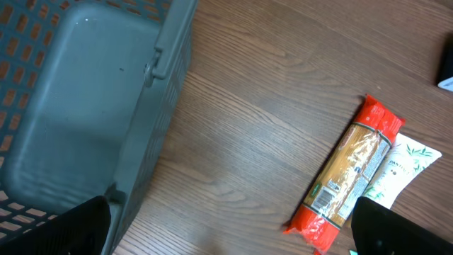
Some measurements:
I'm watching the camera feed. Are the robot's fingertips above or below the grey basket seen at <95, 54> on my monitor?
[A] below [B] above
A
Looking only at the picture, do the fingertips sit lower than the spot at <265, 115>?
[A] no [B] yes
B
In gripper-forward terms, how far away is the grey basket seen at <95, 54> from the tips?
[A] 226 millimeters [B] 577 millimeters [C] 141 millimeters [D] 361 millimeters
D
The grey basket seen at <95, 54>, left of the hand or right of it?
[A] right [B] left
B
